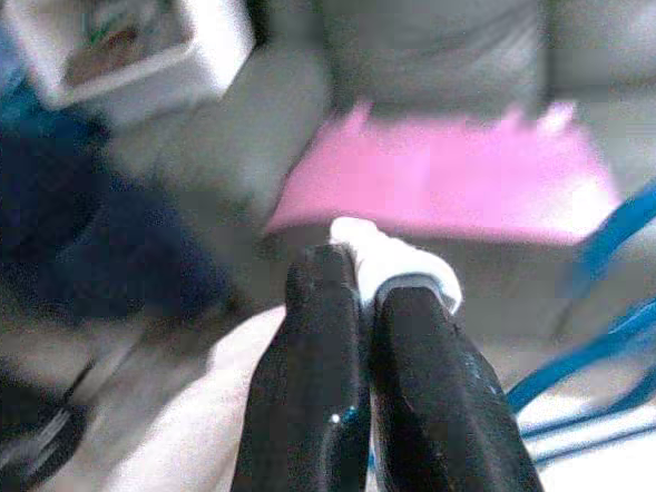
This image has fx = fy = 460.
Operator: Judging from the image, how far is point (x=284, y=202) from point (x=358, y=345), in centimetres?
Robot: 76.3cm
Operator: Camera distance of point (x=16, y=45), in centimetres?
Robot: 83.6cm
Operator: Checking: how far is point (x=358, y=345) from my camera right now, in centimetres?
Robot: 6.5cm
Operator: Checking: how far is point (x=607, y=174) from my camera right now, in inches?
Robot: 31.1in
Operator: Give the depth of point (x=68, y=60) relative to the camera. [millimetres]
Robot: 898mm
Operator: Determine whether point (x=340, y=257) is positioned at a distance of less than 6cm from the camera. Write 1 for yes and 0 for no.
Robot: 0
